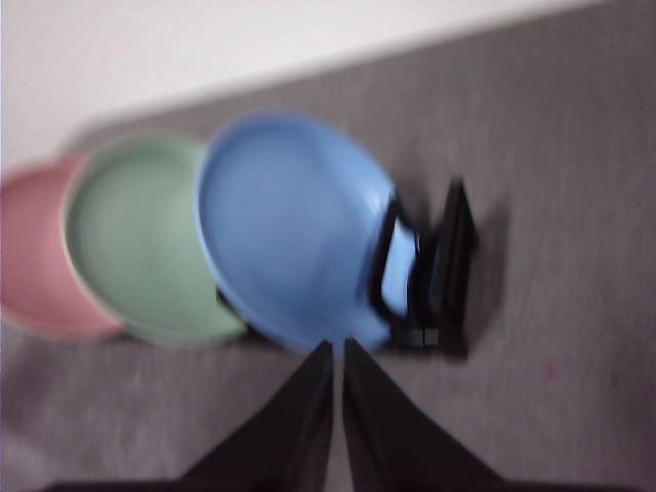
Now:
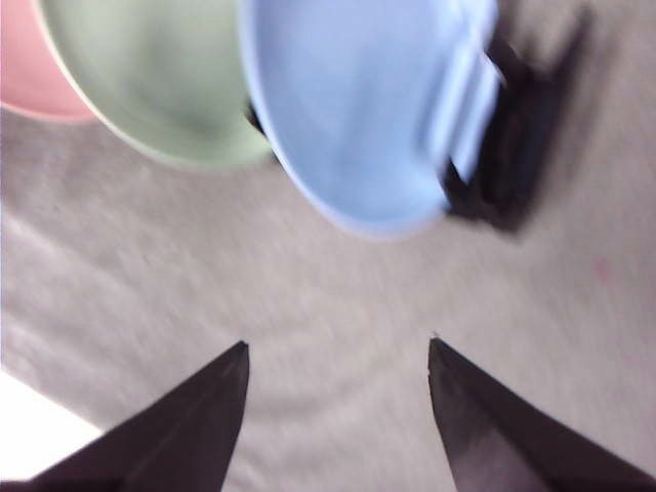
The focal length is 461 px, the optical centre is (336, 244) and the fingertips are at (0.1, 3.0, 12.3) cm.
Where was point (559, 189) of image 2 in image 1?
[491, 314]
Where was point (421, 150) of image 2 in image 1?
[360, 297]
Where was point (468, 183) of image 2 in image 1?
[405, 316]
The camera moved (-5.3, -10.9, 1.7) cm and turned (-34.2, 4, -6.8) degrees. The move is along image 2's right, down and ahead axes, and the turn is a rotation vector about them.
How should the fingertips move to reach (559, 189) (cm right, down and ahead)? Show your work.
In image 1: (491, 314)
Lens distortion: small
With the camera's turn undone = (491, 314) rotated by (34.2, -4, 6.8) degrees = (474, 44)
Shift in y = 44 − 189 = -145 px
Pixels from centre = 44 − 244 = -200 px
Depth = (focal length × move down − pixels from centre × move ahead) ÷ shift = (461 × (-10.9) − (-200) × 1.7) ÷ (-145) = (-5024.9 − (-340)) ÷ (-145) = -4684.9 ÷ (-145) = 32.3 cm
Right of the camera = (x − centre x) × depth ÷ focal length = (559 − 336) × 32.3 ÷ 461 = 15.6 cm
Down from the camera = (y − centre y) × depth ÷ focal length = (189 − 244) × 32.3 ÷ 461 = -3.9 cm
From the fingertips = (right, down, depth) − fingertips = (15.6, -3.9, 32.3) − (0.1, 3.0, 12.3) = (15.5, -6.9, 20.0) cm
Between the fingers? no
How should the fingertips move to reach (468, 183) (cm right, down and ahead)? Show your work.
In image 1: (405, 316)
Lens distortion: small
With the camera's turn undone = (405, 316) rotated by (34.2, -4, 6.8) degrees = (384, 34)
Shift in y = 34 − 183 = -149 px
Pixels from centre = 34 − 244 = -210 px
Depth = (focal length × move down − pixels from centre × move ahead) ÷ shift = (461 × (-10.9) − (-210) × 1.7) ÷ (-149) = (-5024.9 − (-357)) ÷ (-149) = -4667.9 ÷ (-149) = 31.3 cm
Right of the camera = (x − centre x) × depth ÷ focal length = (468 − 336) × 31.3 ÷ 461 = 9.0 cm
Down from the camera = (y − centre y) × depth ÷ focal length = (183 − 244) × 31.3 ÷ 461 = -4.1 cm
From the fingertips = (right, down, depth) − fingertips = (9.0, -4.1, 31.3) − (0.1, 3.0, 12.3) = (8.9, -7.1, 19.0) cm
Between the fingers? no
